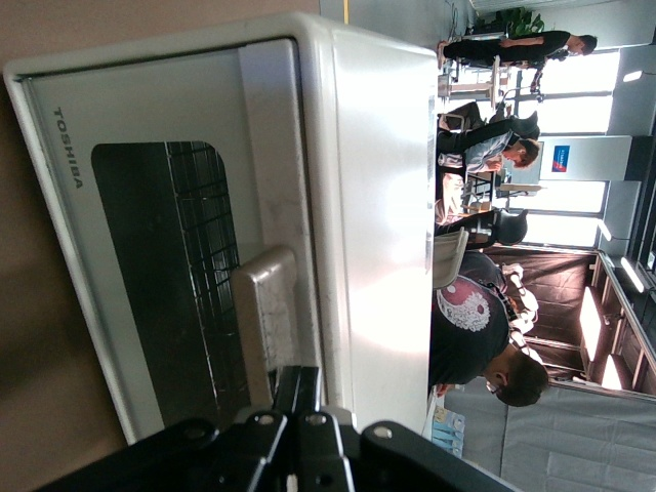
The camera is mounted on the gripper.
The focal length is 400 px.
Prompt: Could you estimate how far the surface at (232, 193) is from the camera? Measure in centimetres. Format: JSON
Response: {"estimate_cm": 16.4}

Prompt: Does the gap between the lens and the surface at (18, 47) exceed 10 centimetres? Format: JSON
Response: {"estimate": true}

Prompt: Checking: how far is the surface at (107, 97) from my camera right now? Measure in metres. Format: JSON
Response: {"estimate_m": 0.185}

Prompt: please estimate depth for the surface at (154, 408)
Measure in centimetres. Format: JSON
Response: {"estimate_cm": 28.8}

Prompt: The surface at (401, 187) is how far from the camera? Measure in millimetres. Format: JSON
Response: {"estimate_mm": 235}

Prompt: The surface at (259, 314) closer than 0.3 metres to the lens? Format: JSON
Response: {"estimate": true}

